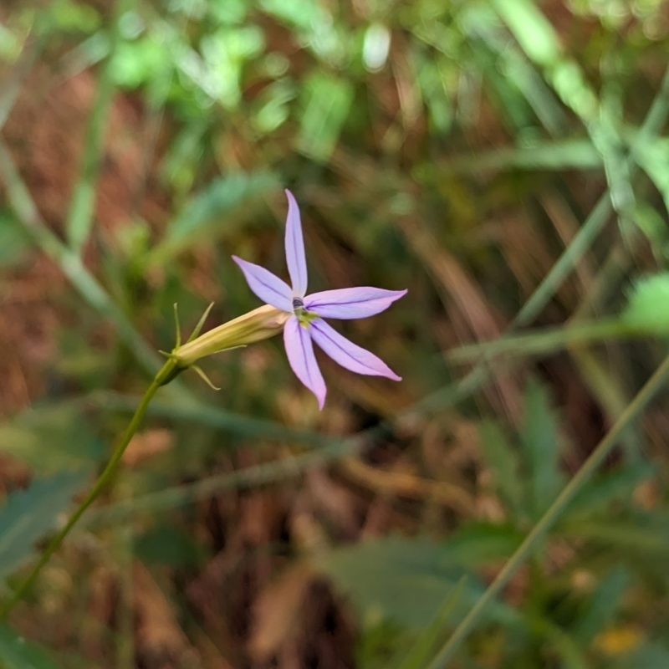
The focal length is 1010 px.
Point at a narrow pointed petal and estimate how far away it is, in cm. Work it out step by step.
Position in the image: (295, 248)
Edges: (289, 191), (299, 297)
Apparent size = √((299 − 289)² + (297 − 191)²) = 106 px
Real size ≈ 1.3 cm
Depth = focal length × real size ÷ apparent size = 1010 × 1.3 ÷ 106 = 12.4 cm
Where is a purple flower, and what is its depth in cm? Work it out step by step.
Position in the image: (316, 311)
Edges: (286, 191), (358, 373)
Apparent size = √((358 − 286)² + (373 − 191)²) = 196 px
Real size ≈ 2.5 cm
Depth = focal length × real size ÷ apparent size = 1010 × 2.5 ÷ 196 = 12.9 cm
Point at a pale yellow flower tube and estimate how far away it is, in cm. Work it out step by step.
Position in the image: (232, 334)
Edges: (173, 358), (289, 314)
Apparent size = √((289 − 173)² + (358 − 314)²) = 124 px
Real size ≈ 1.6 cm
Depth = focal length × real size ÷ apparent size = 1010 × 1.6 ÷ 124 = 13.0 cm
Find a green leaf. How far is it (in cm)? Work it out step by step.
Position in the image: (405, 581)
Edges: (316, 559), (518, 616)
Apparent size = √((518 − 316)² + (616 − 559)²) = 210 px
Real size ≈ 4.4 cm
Depth = focal length × real size ÷ apparent size = 1010 × 4.4 ÷ 210 = 21.2 cm
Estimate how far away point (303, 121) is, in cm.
28.1
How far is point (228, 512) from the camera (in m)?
0.274
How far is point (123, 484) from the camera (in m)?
0.239
